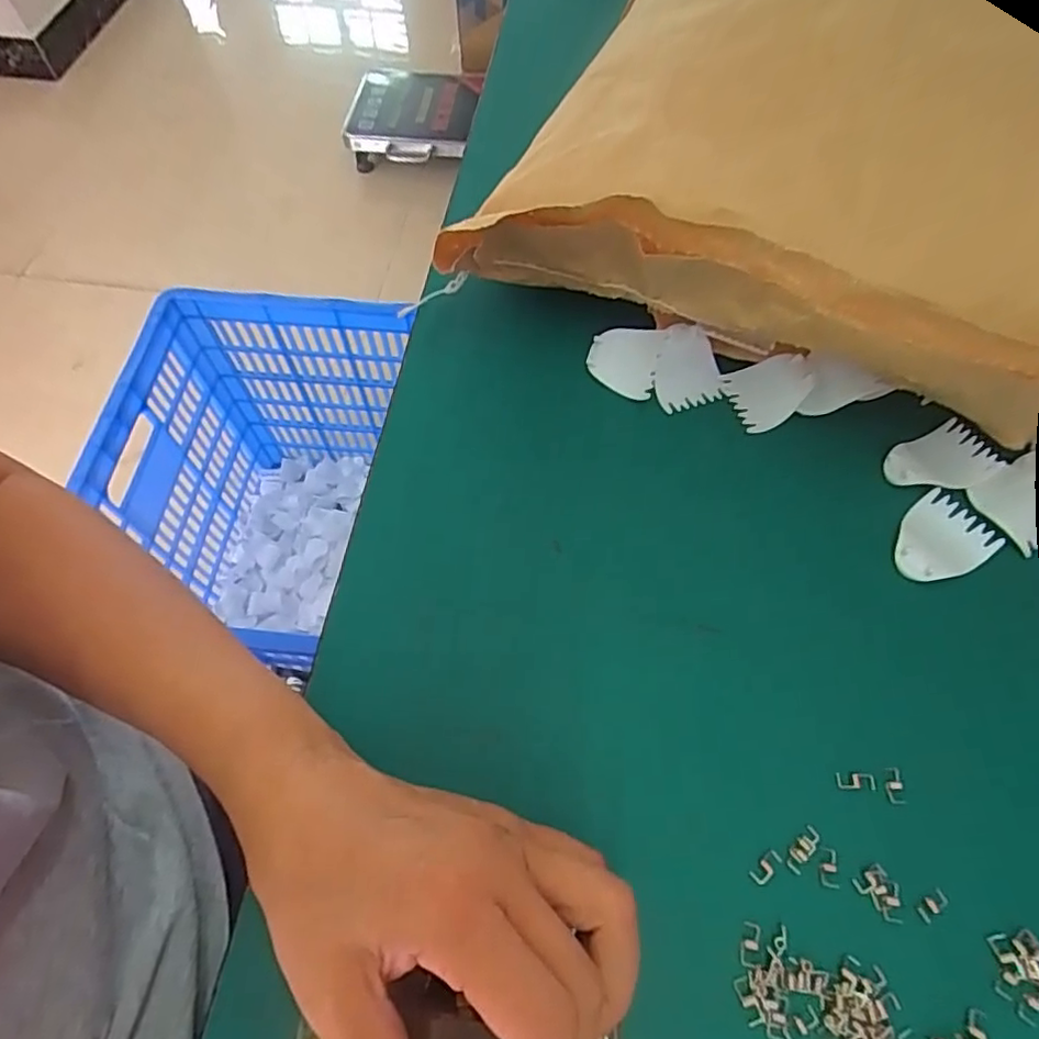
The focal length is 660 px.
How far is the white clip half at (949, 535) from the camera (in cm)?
32.2
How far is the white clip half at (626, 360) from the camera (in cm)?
36.6
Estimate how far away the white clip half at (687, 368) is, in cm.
36.0
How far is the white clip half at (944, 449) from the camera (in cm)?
33.9
